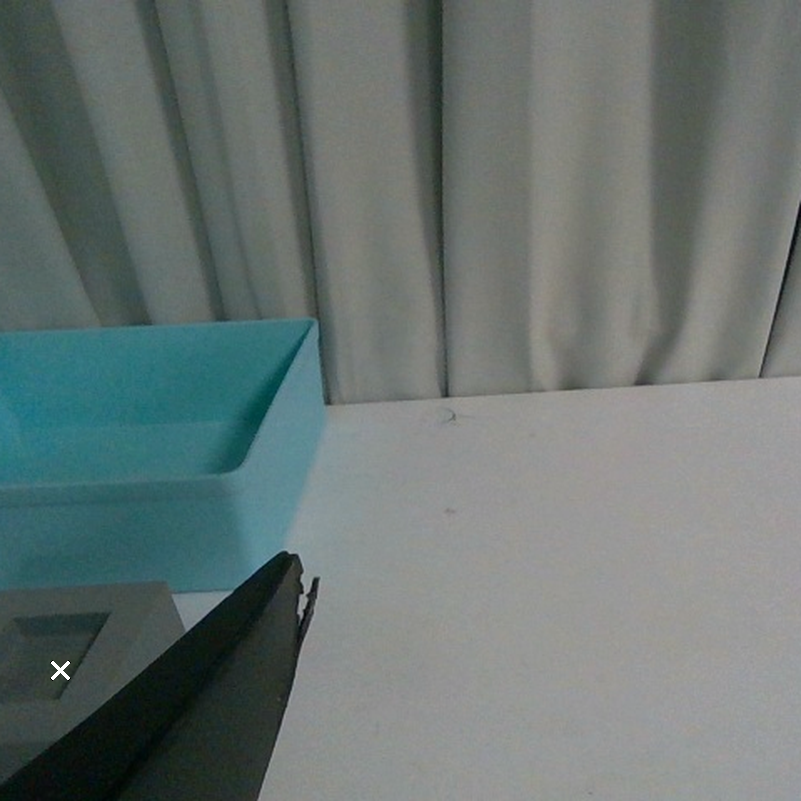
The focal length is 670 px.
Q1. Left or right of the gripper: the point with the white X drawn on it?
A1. left

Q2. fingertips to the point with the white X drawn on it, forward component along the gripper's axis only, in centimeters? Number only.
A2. 14.1

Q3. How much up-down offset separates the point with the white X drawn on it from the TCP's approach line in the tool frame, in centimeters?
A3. 20.6 down

